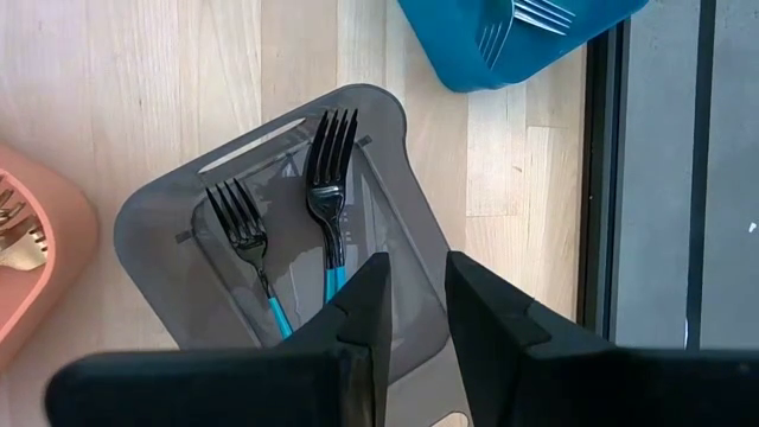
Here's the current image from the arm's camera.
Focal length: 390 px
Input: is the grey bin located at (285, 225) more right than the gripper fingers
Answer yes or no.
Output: No.
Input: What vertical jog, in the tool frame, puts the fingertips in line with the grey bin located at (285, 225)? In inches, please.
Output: 1.6 inches down.
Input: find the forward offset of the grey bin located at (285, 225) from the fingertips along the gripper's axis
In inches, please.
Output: 5.3 inches.
